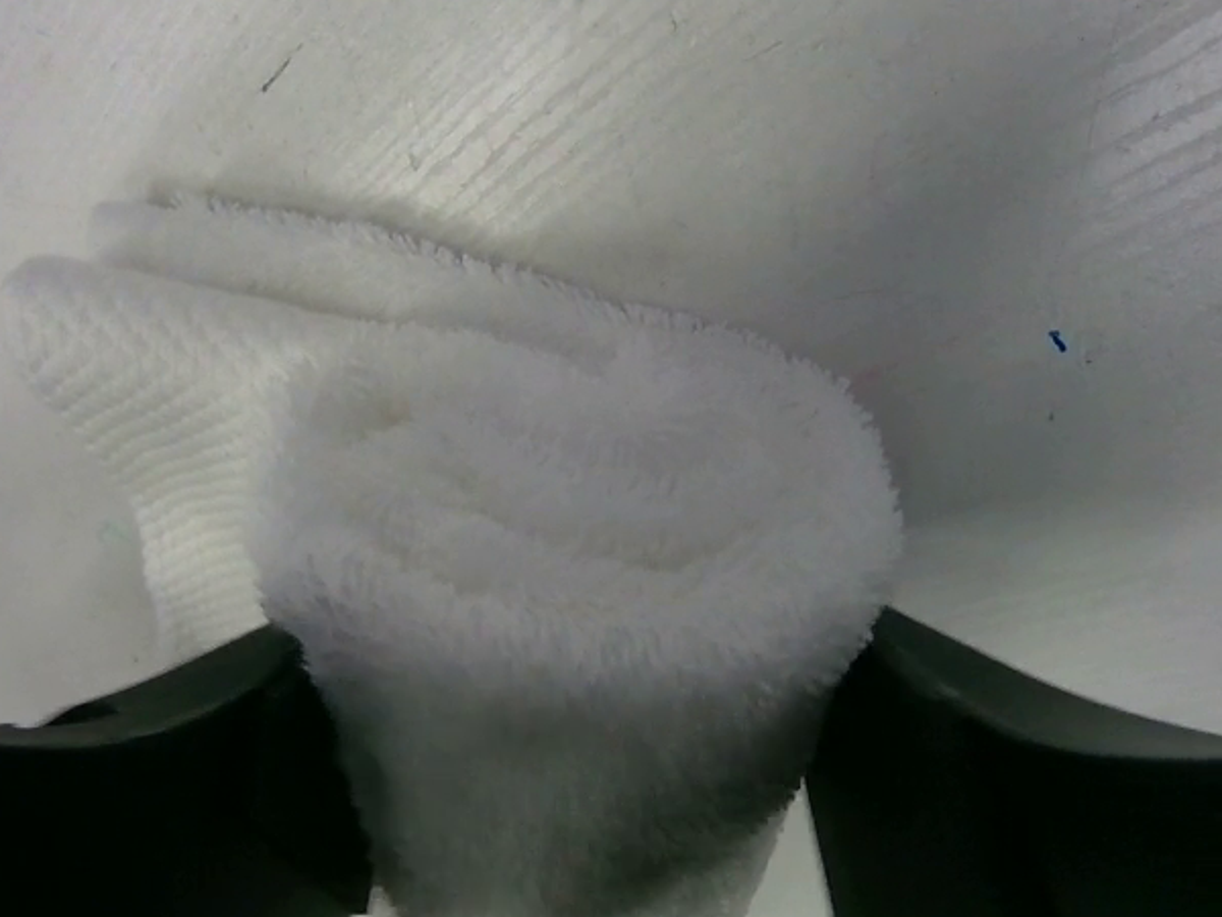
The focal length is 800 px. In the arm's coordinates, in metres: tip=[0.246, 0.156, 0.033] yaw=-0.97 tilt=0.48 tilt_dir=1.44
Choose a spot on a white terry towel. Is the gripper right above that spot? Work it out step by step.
White terry towel: pixel (573, 538)
Where the gripper would land: (597, 567)
Offset right in the picture ~ 0.007 m, after correcting for the viewing angle (in raw pixels, the point is left of the landing spot)
Offset up in the picture ~ 0.027 m
Picture right, in the arm's axes = (cos(yaw), sin(yaw)) = (cos(-0.97), sin(-0.97)) = (0.565, -0.825)
Picture up, in the arm's axes = (-sin(yaw), cos(yaw)) = (0.825, 0.565)
Move = offset right * picture right + offset up * picture up = 0.007 * (0.565, -0.825) + 0.027 * (0.825, 0.565) = (0.026, 0.009) m
Goal = tip + move = (0.246, 0.156) + (0.026, 0.009) = (0.272, 0.165) m
Distance to move = sqrt(0.026**2 + 0.009**2) = 0.028 m
Lined up (within 0.02 m)? 0.028 >= 0.02, so no
